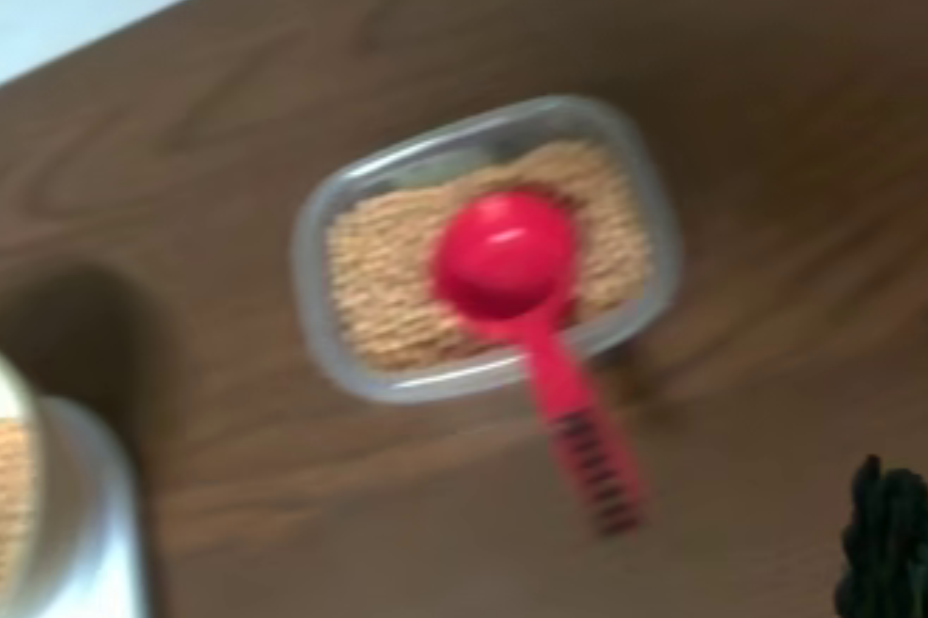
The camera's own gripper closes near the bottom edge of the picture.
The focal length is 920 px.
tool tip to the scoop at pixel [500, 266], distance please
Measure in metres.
0.32 m
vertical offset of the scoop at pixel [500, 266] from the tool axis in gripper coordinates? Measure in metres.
down 0.10 m
